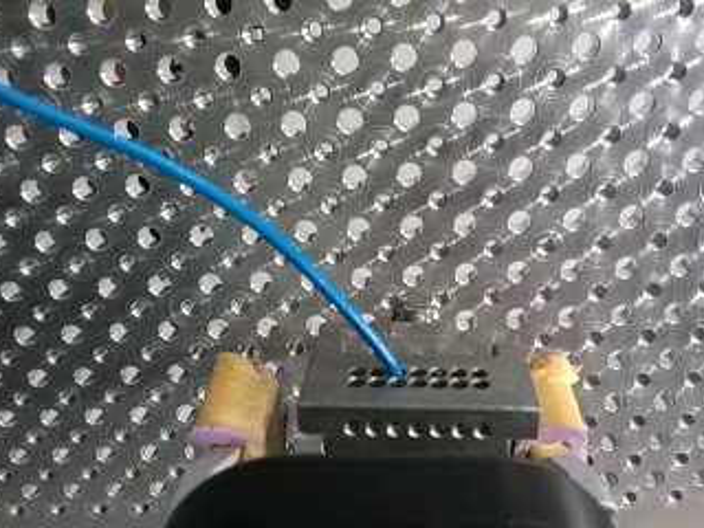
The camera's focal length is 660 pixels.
i need the depth for the black connector block seen at (414, 397)
1. 0.077 metres 2. 0.132 metres 3. 0.224 metres 4. 0.381 metres
=> 2
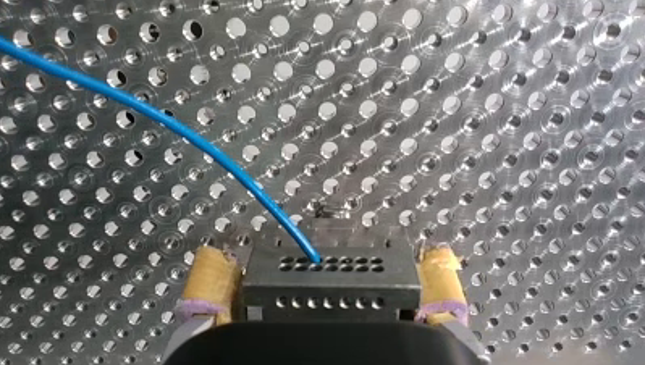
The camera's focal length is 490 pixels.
i need the depth for the spot at pixel (518, 259)
1. 0.176 metres 2. 0.074 metres 3. 0.114 metres 4. 0.272 metres
=> 4
